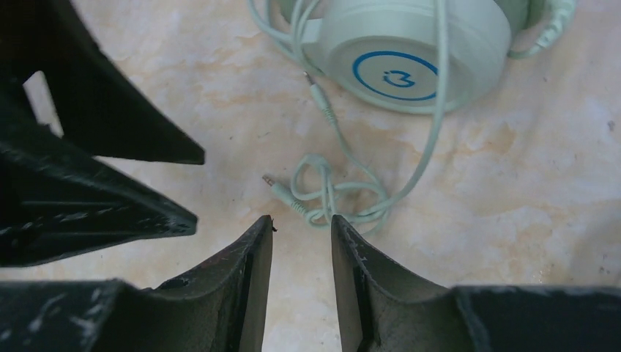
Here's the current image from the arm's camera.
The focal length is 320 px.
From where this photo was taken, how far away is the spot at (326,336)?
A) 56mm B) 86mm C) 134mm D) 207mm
D
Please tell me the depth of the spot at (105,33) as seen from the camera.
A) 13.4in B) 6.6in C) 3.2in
A
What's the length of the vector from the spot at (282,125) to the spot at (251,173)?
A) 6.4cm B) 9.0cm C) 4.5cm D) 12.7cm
C
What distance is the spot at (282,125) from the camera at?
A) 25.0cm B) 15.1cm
A
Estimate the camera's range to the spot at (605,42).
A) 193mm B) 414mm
A
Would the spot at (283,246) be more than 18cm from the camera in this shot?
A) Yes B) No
A
